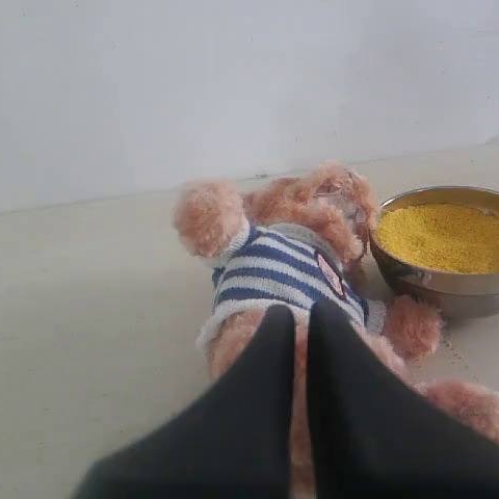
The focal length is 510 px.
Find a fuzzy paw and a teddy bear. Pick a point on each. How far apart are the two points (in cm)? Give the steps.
Fuzzy paw: pixel (412, 327), depth ≈ 36.8 cm
Teddy bear: pixel (287, 243), depth ≈ 33.7 cm
Offset across the image ≈ 10.8 cm
Depth offset = 36.8 − 33.7 = 3.1 cm
Straight-line distance = √(offset across the image² + depth offset²) = √(10.8² + 3.1²) = 11.2 cm
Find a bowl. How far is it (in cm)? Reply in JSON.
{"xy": [463, 295], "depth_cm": 36.2}
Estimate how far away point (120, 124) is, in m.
0.637
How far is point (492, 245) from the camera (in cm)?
42.5
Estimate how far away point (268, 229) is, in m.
0.349
